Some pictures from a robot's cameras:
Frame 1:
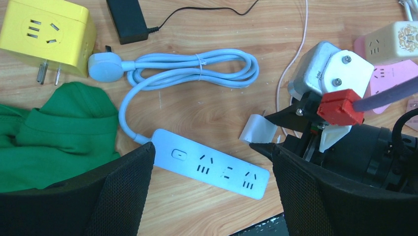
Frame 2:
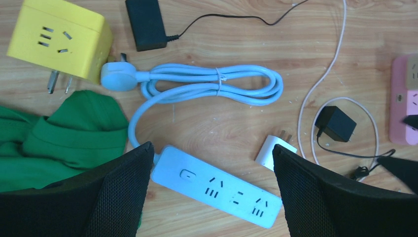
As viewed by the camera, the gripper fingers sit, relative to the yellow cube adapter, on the right.
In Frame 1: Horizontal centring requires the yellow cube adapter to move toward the right.
